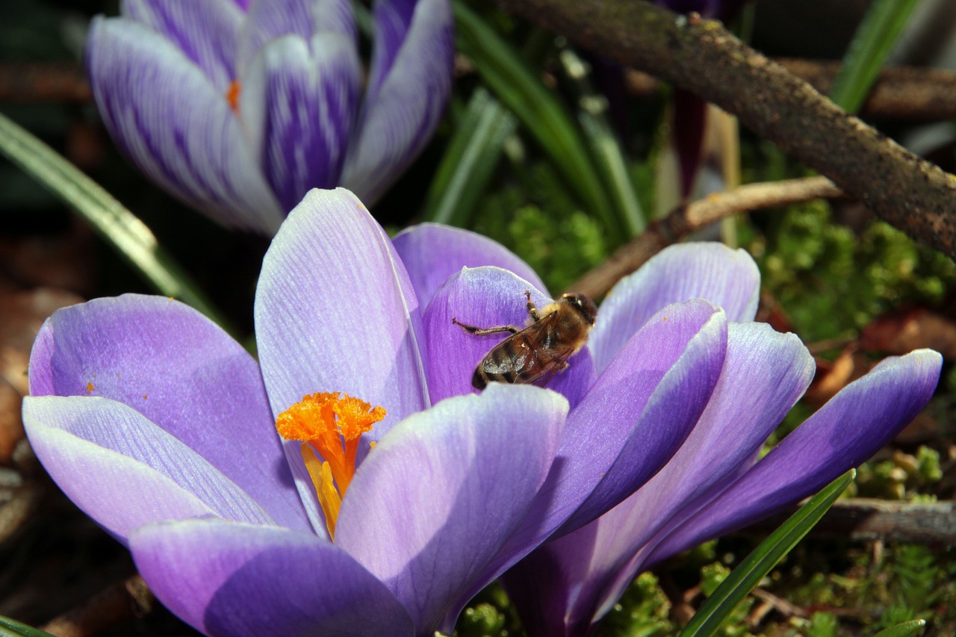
**Question:** How much distance lies between the flower center at pixel (328, 443) and the crocus petal at pixel (335, 317), point to point?
**Answer:** 1.3 centimetres

**Question:** What depth would a depth sensor at the camera report for the crocus petal at pixel (335, 317)?
**Answer:** 13.9 centimetres

**Question:** Please report the distance between the lens and the dead stick at pixel (697, 221).
**Answer:** 19.0 centimetres

**Question:** the camera and the flower center at pixel (328, 443) less than 9.5 centimetres apart? Answer yes or no.
**Answer:** no

